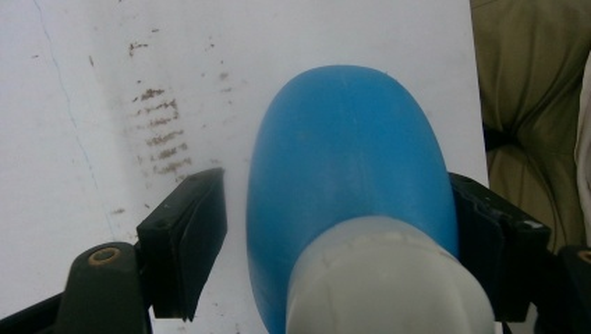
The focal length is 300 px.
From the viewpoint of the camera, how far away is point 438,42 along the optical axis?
0.220 metres

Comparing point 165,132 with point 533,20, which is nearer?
point 165,132

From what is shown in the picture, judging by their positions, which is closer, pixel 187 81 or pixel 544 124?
pixel 187 81

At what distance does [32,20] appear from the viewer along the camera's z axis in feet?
0.696

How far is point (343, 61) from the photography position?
0.724 feet

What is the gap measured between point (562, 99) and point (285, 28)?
13.66 inches

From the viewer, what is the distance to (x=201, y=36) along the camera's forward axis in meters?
0.216

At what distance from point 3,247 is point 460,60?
0.382 metres

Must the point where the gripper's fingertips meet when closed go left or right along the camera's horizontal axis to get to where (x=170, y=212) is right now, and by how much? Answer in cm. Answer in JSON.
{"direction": "left", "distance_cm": 4.1}

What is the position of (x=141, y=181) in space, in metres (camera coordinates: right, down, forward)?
(-0.119, 0.011, 0.231)

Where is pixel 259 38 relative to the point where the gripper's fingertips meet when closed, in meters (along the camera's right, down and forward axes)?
(-0.035, -0.100, 0.103)

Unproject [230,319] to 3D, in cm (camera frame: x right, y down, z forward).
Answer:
(-5.4, 12.7, 25.1)

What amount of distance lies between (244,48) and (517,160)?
39.4cm

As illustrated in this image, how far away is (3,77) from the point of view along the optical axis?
8.58 inches

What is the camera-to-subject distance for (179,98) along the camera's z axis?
22.2 cm

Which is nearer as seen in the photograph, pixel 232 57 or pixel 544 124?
pixel 232 57

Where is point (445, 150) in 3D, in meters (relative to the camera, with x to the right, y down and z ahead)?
(0.115, -0.013, 0.233)

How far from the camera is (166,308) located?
0.073m

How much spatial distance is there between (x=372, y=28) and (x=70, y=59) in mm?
220

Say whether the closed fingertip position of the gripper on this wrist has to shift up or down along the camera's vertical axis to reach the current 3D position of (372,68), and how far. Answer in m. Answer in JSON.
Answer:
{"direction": "up", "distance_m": 0.080}

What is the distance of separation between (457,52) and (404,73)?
4.2cm

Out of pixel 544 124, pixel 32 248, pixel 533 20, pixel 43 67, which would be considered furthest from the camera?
pixel 544 124

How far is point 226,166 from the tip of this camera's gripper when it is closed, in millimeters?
133

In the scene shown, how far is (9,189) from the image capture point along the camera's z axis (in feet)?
0.758

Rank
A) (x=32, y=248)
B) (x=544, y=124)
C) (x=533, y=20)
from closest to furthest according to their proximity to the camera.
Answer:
(x=32, y=248), (x=533, y=20), (x=544, y=124)

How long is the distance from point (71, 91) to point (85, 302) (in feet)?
0.734

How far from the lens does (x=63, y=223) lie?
236 millimetres
